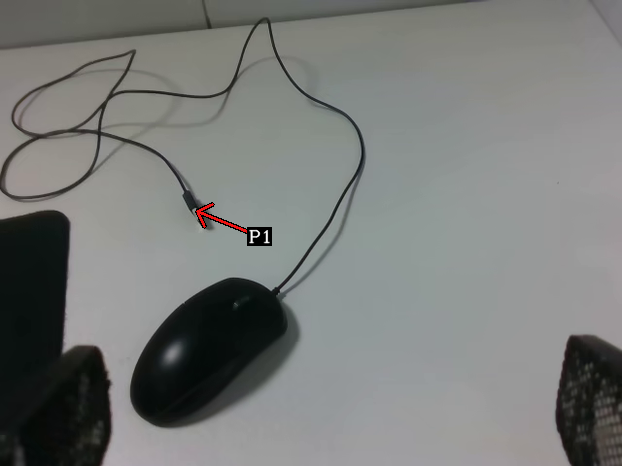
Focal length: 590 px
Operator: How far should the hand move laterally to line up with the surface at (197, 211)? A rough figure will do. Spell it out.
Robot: left by eight centimetres
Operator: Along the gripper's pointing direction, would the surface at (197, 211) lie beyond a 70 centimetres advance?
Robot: no
